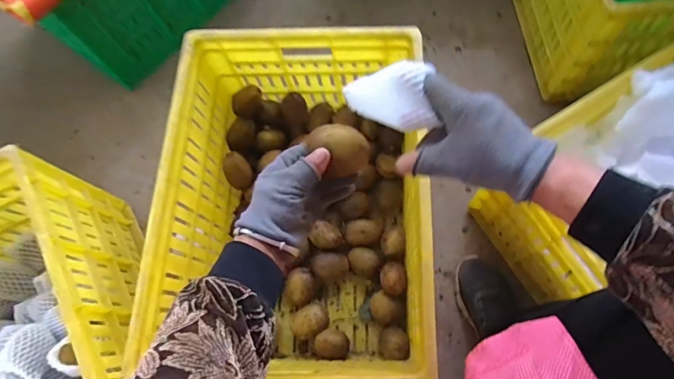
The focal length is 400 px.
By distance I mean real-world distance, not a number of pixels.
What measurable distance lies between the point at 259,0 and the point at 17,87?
1.820 feet

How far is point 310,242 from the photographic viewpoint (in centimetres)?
71.6

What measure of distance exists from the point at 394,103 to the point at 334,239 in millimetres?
367

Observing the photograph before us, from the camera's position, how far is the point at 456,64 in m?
0.854

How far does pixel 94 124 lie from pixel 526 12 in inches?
37.64

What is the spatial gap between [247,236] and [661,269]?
1.073 feet

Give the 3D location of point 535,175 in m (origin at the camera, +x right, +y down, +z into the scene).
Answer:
(0.152, -0.011, 0.289)

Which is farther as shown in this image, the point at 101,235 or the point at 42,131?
the point at 42,131

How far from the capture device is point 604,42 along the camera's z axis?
640 millimetres

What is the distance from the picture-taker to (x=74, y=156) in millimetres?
859

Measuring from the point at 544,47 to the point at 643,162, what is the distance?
375 millimetres

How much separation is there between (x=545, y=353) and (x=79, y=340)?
0.522 meters

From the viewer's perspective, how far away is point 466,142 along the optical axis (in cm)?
30.6

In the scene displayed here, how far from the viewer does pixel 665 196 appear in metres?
0.248

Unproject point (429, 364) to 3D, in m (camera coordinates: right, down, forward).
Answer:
(0.104, 0.196, 0.432)

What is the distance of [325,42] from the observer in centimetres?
60.9

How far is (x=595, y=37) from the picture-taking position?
0.632 meters

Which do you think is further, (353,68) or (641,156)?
(353,68)

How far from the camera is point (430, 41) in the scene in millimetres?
871

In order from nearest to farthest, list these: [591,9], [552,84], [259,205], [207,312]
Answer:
[207,312] < [259,205] < [591,9] < [552,84]

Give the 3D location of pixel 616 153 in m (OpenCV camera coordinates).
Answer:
(0.411, -0.052, 0.544)

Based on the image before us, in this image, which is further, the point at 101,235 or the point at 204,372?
the point at 101,235

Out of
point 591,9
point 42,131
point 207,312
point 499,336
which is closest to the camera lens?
point 207,312
